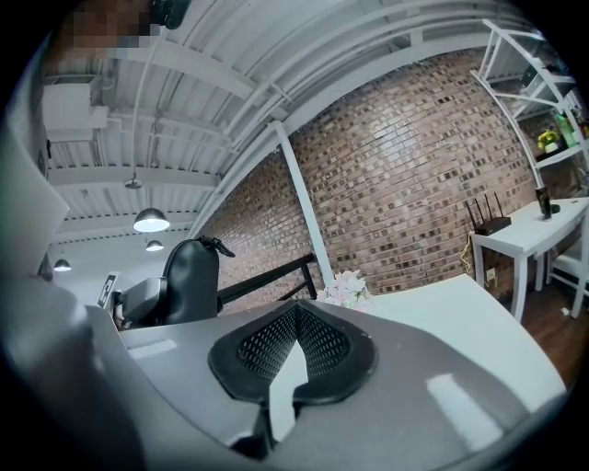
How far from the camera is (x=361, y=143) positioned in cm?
101.4

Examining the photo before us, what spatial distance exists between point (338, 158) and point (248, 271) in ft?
6.645

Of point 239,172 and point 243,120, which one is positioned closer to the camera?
point 243,120

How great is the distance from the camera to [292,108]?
139.4 centimetres

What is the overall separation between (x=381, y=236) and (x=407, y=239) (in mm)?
202

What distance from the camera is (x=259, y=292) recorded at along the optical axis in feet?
6.593

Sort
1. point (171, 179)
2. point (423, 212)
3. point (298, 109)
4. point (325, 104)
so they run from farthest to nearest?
1. point (171, 179)
2. point (298, 109)
3. point (325, 104)
4. point (423, 212)

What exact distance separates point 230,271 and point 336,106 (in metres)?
3.017

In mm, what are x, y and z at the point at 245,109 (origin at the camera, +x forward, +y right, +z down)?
(1086, -518, -1245)

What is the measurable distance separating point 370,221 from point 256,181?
5.023ft

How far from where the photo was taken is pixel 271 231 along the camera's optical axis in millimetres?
1747

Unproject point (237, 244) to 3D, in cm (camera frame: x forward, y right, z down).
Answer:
(224.7, -99.3, 19.6)

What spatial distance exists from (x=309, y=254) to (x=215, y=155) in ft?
7.230

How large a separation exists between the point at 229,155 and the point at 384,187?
2376 mm

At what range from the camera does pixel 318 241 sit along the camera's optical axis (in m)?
1.191

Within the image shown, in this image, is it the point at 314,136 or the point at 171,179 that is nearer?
the point at 314,136

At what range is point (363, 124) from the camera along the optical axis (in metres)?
0.965

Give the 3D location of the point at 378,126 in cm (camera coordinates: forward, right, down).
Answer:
(89.8, 69.3, -89.6)

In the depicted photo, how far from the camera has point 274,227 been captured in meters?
1.705

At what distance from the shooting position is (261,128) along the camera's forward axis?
1699mm

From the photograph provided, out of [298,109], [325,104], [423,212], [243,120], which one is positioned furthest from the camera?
[243,120]

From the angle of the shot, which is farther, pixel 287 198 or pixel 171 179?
pixel 171 179

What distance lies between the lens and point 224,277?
274.3 cm
